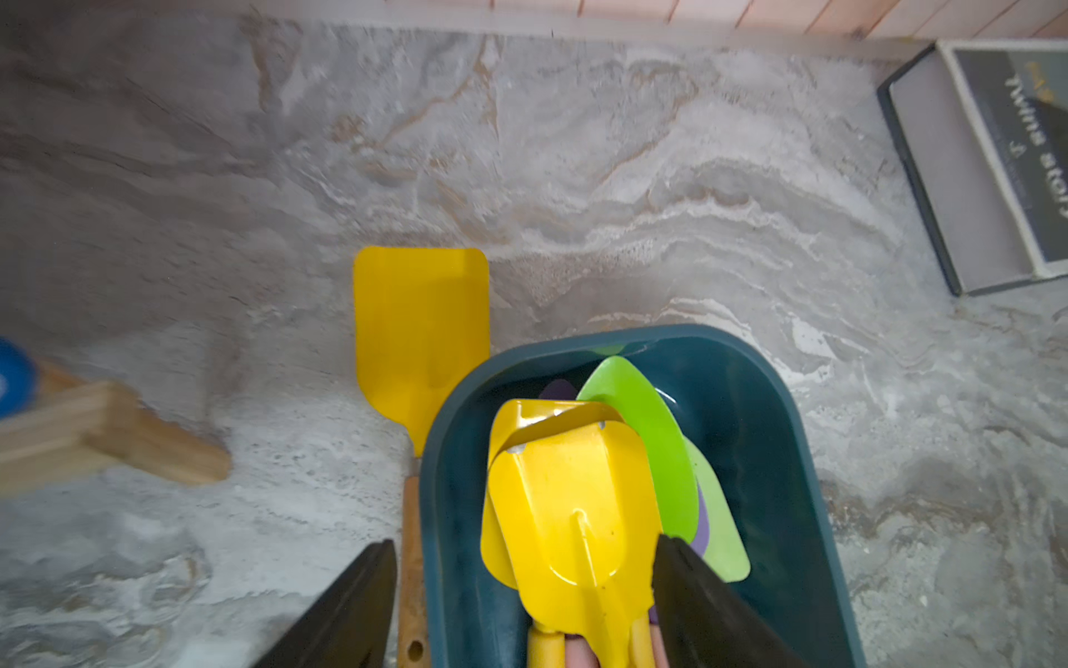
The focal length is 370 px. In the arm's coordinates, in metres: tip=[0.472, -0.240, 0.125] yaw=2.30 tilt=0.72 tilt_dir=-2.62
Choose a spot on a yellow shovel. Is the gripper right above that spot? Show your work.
Yellow shovel: at (572, 510)
Spot straight below the gripper: (501, 514)
Gap right in the image ≈ 0.028 m
Gap up in the image ≈ 0.001 m
Image right, in the arm's axes = (cos(yaw), sin(yaw)) = (cos(2.30), sin(2.30)) = (-0.666, 0.746)
Image up, in the arm's axes = (-sin(yaw), cos(yaw)) = (-0.746, -0.666)
Move = gap right × image right + gap up × image up = 0.028 × (-0.666, 0.746) + 0.001 × (-0.746, -0.666) = (-0.019, 0.020) m
Goal = tip + move = (0.472, -0.240) + (-0.019, 0.020) = (0.453, -0.220) m
Distance to move = √((-0.019)² + 0.020²) = 0.028 m
Lined up (within 0.02 m)? 0.028 ≥ 0.02, so no
